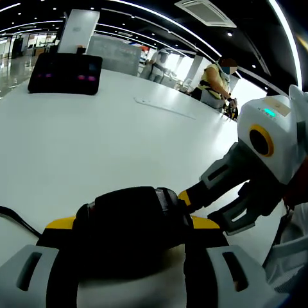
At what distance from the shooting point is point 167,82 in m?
2.958

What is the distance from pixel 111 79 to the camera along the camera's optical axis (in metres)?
0.594

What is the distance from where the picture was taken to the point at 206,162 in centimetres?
33.0

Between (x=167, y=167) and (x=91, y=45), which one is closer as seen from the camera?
(x=167, y=167)

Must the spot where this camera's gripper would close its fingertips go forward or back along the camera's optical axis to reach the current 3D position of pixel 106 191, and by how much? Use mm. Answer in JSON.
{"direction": "forward", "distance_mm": 44}

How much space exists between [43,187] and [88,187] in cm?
5.8

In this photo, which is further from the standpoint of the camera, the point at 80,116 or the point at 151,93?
the point at 151,93

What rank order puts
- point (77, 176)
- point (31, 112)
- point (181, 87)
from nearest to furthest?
1. point (77, 176)
2. point (31, 112)
3. point (181, 87)

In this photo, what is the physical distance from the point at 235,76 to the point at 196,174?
6.934 metres

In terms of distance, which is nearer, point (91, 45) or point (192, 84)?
point (91, 45)

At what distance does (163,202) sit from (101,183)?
0.373 feet

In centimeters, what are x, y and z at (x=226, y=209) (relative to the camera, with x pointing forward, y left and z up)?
(11.7, -7.6, -5.5)

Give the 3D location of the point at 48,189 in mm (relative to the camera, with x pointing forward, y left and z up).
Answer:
(119, 122, -42)

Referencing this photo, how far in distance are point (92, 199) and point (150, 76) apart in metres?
2.798

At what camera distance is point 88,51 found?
2.263 feet

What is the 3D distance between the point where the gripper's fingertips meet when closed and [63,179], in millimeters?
108

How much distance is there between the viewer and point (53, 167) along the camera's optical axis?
14.3cm

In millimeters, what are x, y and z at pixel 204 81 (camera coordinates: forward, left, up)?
(1331, -604, 821)

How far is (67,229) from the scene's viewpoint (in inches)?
2.61

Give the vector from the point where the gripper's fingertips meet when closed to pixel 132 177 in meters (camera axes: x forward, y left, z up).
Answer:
(0.081, 0.020, 0.026)

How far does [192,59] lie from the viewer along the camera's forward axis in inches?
210.52

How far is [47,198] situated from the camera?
0.367 ft

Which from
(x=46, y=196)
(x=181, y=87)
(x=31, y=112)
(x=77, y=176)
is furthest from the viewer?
(x=181, y=87)

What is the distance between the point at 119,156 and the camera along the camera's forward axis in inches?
8.46

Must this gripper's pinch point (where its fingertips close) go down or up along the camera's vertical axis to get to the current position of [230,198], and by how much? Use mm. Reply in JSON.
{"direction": "down", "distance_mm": 39}

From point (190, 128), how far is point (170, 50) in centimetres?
687.0

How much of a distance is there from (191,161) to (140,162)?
0.128 meters
